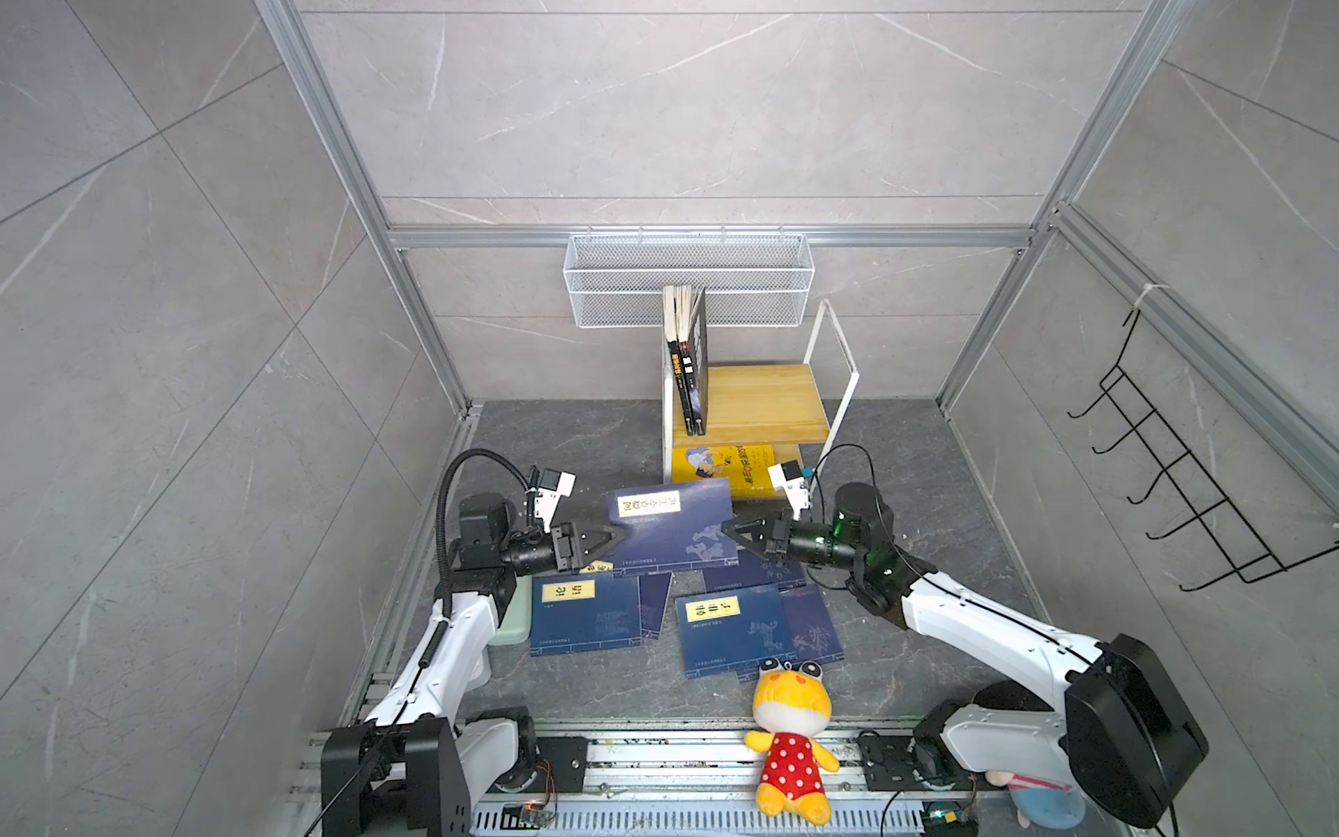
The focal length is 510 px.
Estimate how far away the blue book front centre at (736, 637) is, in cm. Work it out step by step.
Actual size ≈ 19.2 cm
Opposite edges: (680, 643), (792, 631)
Apparent size = √((792 − 680)² + (643 − 631)²) = 113 px
Distance from the camera = focal length × actual size ÷ apparent size = 510 × 19.2 ÷ 113 = 86.7 cm
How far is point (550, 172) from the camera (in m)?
0.866
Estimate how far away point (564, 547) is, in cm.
68.5
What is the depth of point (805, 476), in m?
0.736
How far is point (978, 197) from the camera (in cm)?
91.0
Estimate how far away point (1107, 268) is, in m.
0.782
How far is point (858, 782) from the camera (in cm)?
74.1
